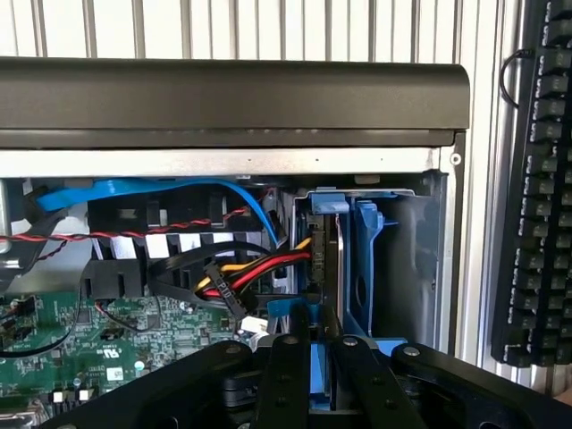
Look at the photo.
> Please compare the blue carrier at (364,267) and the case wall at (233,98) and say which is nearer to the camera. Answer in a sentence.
Of the blue carrier at (364,267) and the case wall at (233,98), the lower depth value goes to the case wall.
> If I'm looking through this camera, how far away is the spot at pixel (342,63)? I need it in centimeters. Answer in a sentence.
The distance from the camera to the spot at pixel (342,63) is 15.2 cm.
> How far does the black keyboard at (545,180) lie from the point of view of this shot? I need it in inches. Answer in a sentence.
The camera is separated from the black keyboard at (545,180) by 11.9 in.
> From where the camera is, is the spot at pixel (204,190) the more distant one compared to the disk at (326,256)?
Yes.
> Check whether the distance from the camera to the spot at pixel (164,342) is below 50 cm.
Yes.
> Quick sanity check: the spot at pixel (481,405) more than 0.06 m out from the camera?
Yes.
